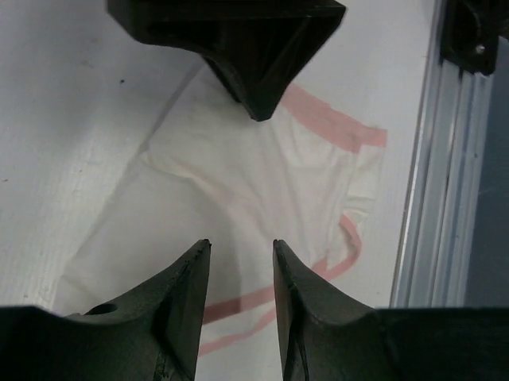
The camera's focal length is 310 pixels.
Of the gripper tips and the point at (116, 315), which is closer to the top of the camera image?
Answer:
the gripper tips
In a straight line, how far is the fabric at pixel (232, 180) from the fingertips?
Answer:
roughly 7.6 cm
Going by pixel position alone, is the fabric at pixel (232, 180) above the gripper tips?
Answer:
yes
